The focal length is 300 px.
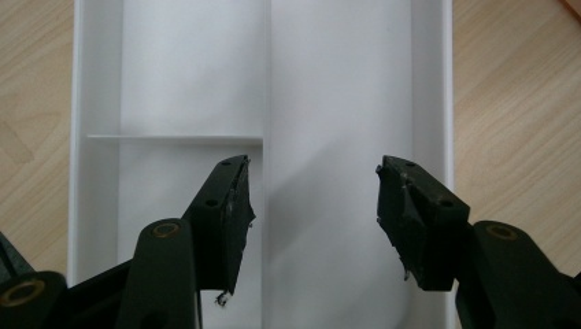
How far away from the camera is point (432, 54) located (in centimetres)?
14.1

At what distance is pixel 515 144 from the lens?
0.506 ft

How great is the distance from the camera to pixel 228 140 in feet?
0.47

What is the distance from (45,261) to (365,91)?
0.18 m

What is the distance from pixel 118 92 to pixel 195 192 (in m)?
0.06

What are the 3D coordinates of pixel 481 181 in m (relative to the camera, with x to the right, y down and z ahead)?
(0.099, 0.009, 0.154)

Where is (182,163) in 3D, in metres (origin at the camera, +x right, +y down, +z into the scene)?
(-0.055, -0.001, 0.152)

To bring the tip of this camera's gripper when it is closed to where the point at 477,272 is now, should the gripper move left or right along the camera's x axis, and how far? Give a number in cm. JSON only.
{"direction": "right", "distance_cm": 3.1}

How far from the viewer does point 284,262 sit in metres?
0.15

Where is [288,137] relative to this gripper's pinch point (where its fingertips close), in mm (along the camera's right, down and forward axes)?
(-11, -21, 39)

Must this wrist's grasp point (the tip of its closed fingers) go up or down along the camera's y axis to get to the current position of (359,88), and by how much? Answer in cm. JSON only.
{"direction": "up", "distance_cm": 4.7}

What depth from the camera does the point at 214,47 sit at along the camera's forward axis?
0.15 metres

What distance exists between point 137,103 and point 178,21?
4.7 centimetres

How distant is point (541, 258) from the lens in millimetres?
61

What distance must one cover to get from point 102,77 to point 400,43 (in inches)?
5.87

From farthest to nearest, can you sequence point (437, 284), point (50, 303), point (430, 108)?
point (430, 108) → point (437, 284) → point (50, 303)

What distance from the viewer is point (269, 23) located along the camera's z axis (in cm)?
15.3

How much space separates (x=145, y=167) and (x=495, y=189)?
0.18 metres

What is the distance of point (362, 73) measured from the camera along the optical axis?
0.15m

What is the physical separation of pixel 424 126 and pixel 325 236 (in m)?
0.07

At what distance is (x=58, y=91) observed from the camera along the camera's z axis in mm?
150

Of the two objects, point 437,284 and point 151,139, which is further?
point 151,139

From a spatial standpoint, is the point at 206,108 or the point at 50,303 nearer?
the point at 50,303

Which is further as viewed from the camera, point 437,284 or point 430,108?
point 430,108

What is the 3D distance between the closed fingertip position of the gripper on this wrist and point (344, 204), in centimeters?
4.5

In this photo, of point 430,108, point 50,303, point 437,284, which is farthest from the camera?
point 430,108

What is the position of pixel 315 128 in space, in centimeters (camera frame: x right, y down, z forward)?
(1.3, -1.9, 15.3)
